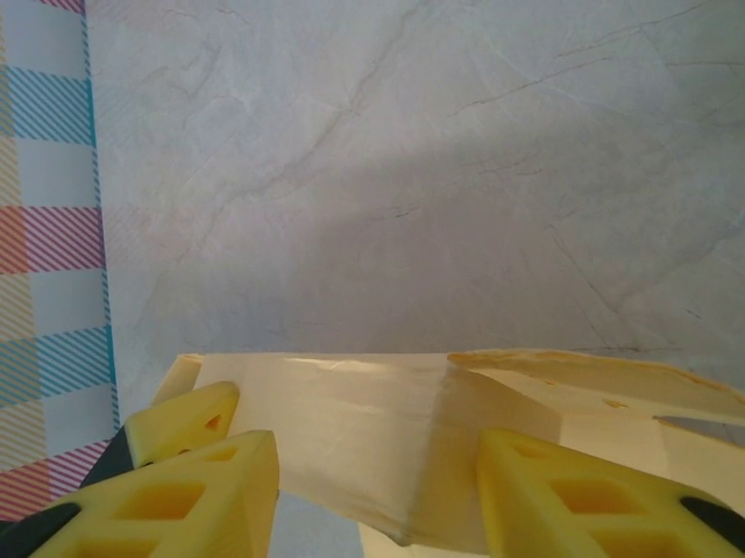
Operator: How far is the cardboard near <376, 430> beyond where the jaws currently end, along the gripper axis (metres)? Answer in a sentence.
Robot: The forward distance from the fingertips along the gripper's axis to the cardboard near <376, 430> is 0.007 metres.
